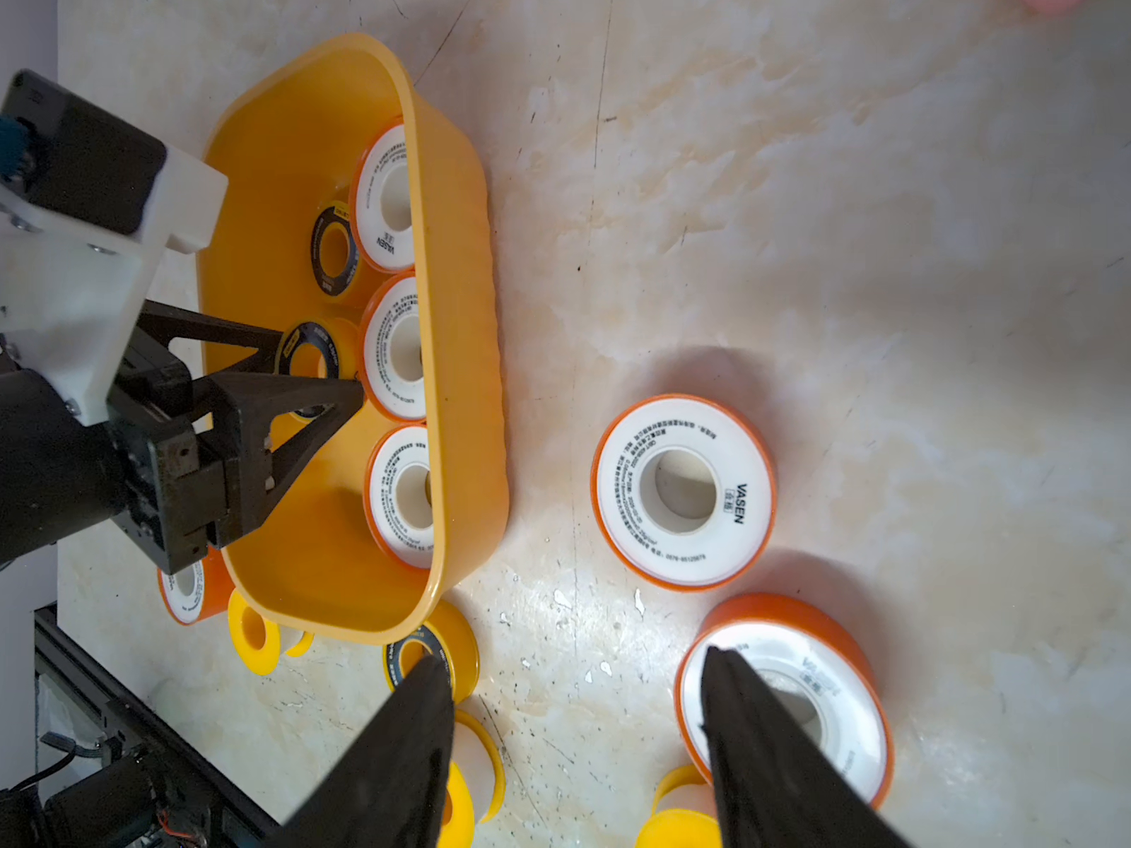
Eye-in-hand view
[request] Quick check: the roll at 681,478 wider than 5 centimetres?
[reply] yep
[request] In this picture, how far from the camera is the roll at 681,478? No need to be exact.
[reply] 21 centimetres
